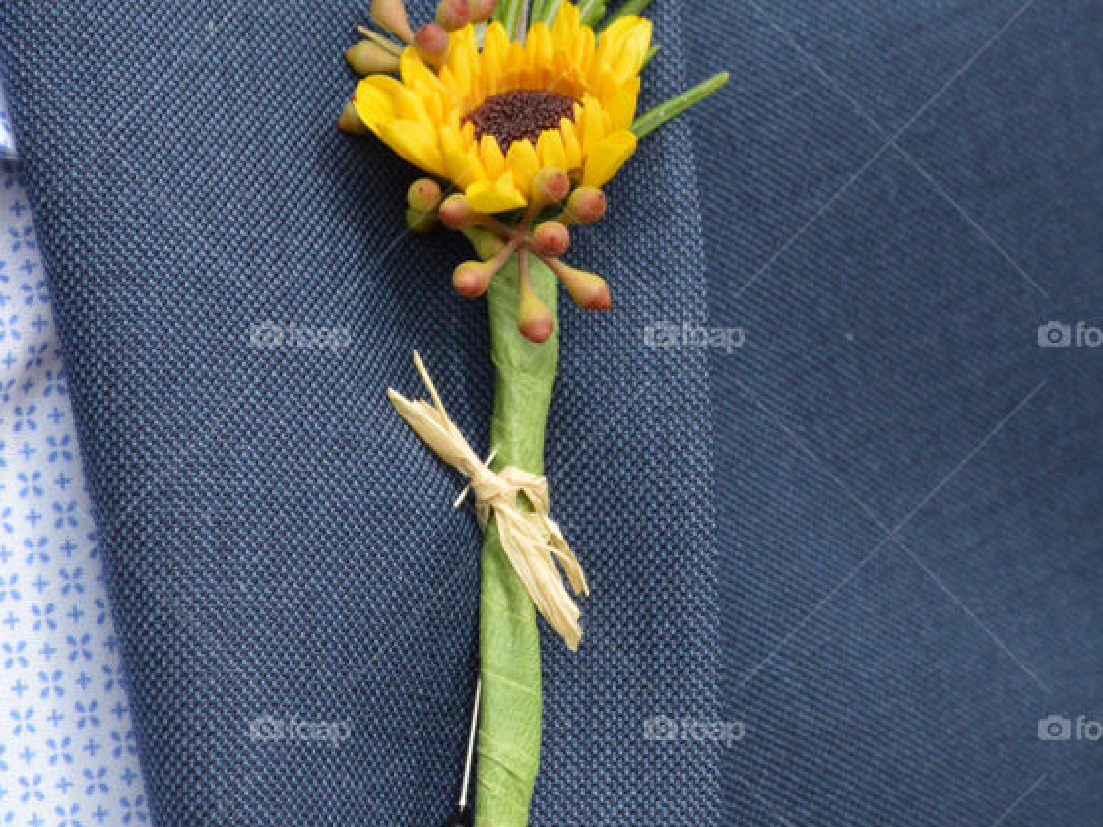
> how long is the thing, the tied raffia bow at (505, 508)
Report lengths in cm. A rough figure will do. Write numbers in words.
four centimetres
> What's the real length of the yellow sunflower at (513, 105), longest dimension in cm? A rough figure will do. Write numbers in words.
three centimetres
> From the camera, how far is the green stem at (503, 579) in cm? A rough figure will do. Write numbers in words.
thirty-five centimetres
